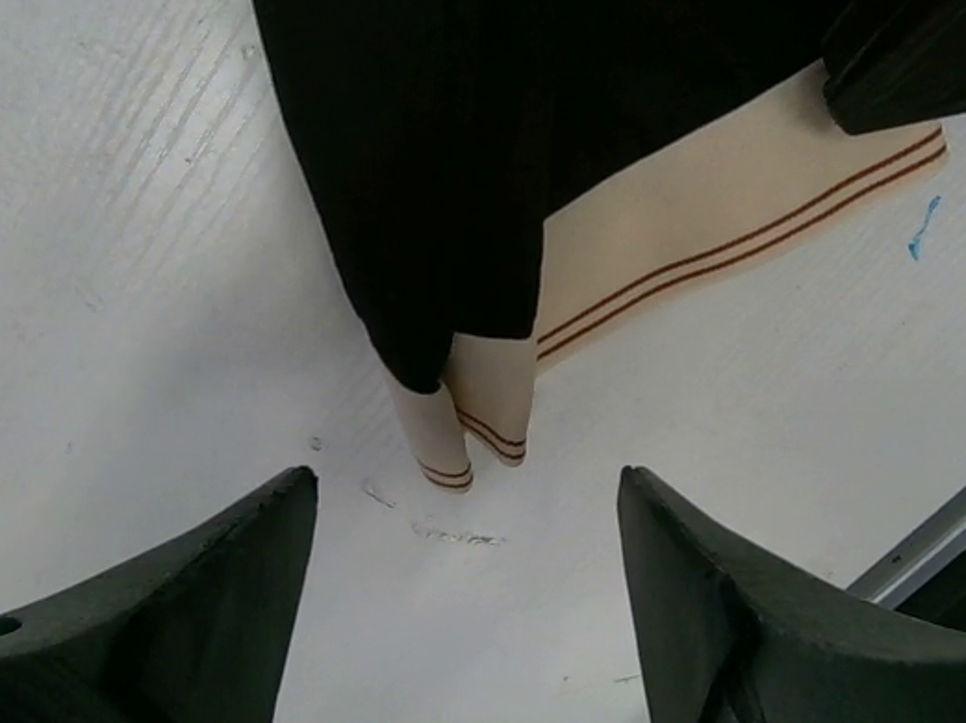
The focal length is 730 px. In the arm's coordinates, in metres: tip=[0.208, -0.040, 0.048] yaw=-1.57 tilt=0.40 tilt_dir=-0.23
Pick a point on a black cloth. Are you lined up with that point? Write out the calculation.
Black cloth: at (479, 62)
Where the gripper would land: (463, 419)
Error right in the picture: about 0.004 m
Error up in the picture: about 0.077 m
Picture right, in the arm's axes = (cos(yaw), sin(yaw)) = (cos(-1.57), sin(-1.57)) = (0.001, -1.000)
Picture up, in the arm's axes = (-sin(yaw), cos(yaw)) = (1.000, 0.001)
Move = error right * picture right + error up * picture up = 0.004 * (0.001, -1.000) + 0.077 * (1.000, 0.001) = (0.077, -0.004) m
New position = tip + move = (0.208, -0.040) + (0.077, -0.004) = (0.285, -0.044) m
Distance to move = sqrt(0.077^2 + (-0.004)^2) = 0.077 m
Lined up (within 0.02 m)? 0.077 >= 0.02, so no
